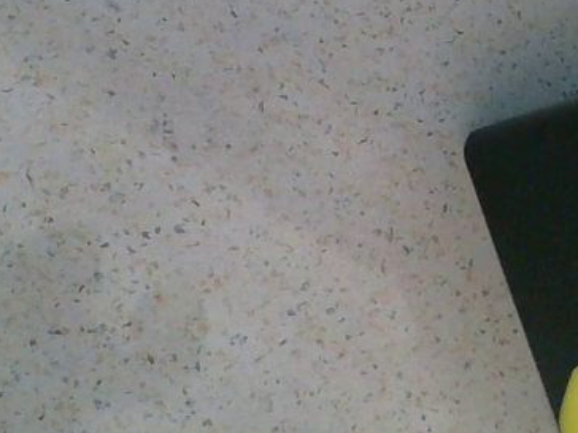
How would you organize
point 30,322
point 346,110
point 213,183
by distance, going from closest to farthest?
point 30,322 → point 213,183 → point 346,110

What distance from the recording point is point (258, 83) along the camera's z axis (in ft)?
0.789

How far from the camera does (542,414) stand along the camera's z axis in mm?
276

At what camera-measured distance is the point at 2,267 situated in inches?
8.01

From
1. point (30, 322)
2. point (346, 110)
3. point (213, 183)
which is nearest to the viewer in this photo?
point (30, 322)

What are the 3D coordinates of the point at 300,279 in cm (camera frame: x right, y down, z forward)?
(0.4, 2.4, 24.1)

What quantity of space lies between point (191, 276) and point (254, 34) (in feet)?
0.322

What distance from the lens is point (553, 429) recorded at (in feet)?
0.911

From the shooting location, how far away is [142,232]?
0.221m

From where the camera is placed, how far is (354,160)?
0.253m

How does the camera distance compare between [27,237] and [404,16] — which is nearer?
[27,237]

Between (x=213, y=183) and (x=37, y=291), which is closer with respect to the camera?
(x=37, y=291)

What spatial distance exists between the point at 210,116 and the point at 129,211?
0.047 metres

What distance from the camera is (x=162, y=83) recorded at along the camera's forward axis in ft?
0.744

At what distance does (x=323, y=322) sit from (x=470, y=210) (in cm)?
8.3

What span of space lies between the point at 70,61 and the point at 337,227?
12.0cm

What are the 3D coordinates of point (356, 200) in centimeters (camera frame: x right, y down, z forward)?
(2.7, -0.7, 25.2)

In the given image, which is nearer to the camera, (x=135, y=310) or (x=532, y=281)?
(x=135, y=310)

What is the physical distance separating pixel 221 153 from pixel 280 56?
0.047m

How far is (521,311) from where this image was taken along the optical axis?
0.892 feet

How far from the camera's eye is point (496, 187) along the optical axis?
0.852 ft

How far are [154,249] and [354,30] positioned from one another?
123mm

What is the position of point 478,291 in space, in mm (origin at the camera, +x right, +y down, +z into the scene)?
(80, 31, 270)
